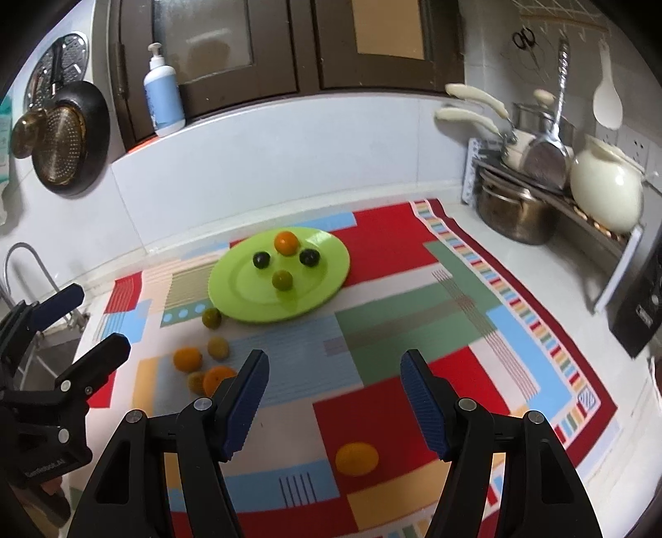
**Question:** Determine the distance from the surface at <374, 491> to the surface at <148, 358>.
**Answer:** It comes to 13.0 inches.

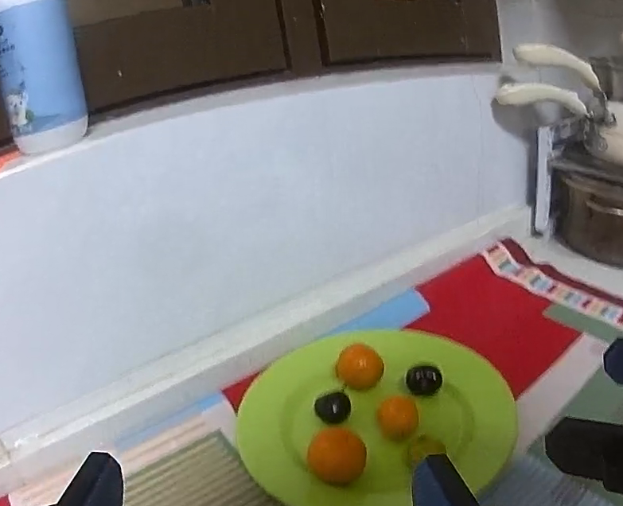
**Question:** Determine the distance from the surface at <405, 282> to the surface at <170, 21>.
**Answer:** It comes to 14.0 inches.

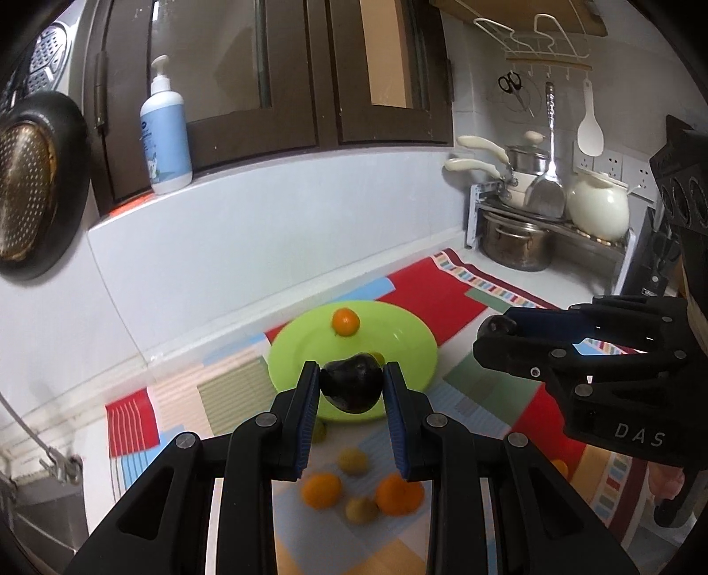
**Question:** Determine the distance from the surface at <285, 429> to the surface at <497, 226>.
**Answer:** It comes to 23.6 inches.

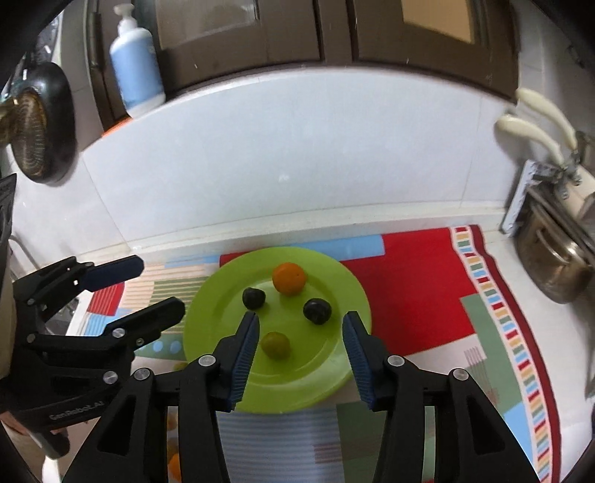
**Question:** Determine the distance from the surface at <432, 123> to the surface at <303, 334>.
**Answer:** It comes to 12.1 inches.

